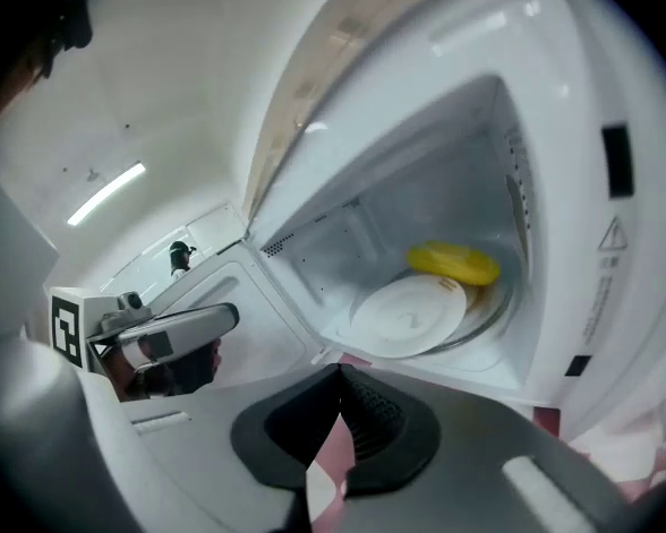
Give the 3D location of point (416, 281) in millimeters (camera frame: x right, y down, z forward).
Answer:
(131, 22, 251)

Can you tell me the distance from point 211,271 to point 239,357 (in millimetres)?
135

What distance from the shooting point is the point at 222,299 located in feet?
0.742

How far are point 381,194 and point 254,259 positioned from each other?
28.2cm

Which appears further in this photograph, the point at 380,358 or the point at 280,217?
the point at 380,358

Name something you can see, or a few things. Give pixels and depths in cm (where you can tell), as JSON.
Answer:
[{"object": "yellow corn cob", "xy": [452, 261]}, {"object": "white plate", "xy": [408, 315], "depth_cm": 21.1}]

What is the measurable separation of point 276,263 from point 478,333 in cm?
27.4

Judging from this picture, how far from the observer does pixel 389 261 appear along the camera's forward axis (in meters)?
0.385

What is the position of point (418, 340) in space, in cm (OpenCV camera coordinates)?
(9.5, 8.1, 16.7)

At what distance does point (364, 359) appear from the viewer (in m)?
0.226

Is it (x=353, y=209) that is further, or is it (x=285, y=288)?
(x=353, y=209)

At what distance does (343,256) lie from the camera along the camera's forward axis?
359 millimetres

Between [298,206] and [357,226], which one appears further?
[357,226]

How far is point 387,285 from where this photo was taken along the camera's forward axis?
29.4cm

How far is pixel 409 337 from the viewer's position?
6.98 inches

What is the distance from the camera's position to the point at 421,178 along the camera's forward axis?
0.268 meters

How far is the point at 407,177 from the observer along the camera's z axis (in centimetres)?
28.6
